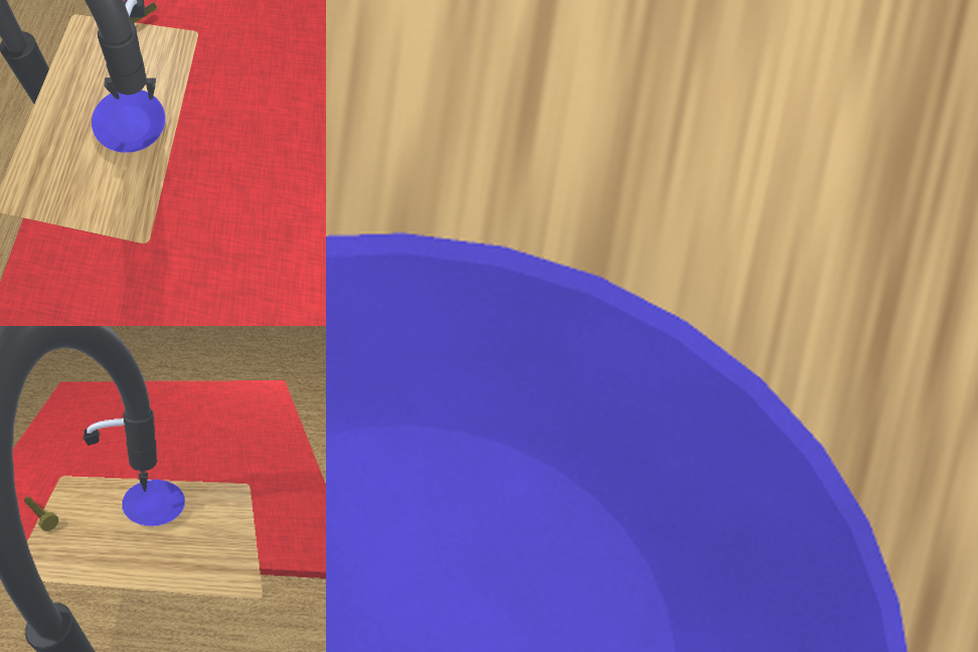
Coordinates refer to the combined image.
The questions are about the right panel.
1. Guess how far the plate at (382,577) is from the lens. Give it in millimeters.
220 mm
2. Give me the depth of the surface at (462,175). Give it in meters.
0.208 m
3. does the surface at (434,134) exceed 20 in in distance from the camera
nope
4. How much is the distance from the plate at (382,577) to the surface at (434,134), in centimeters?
7.5 cm
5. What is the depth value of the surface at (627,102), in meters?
0.206 m
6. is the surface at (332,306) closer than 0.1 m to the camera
nope
